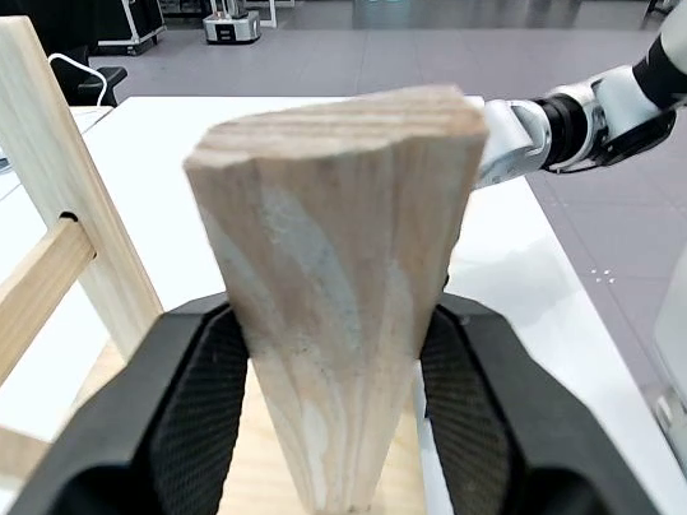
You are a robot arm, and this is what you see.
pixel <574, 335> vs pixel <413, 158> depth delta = 271 millimetres
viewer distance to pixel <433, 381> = 80 millimetres
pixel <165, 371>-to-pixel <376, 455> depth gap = 62 millimetres
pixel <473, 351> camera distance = 65 millimetres
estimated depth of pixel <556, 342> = 328 millimetres
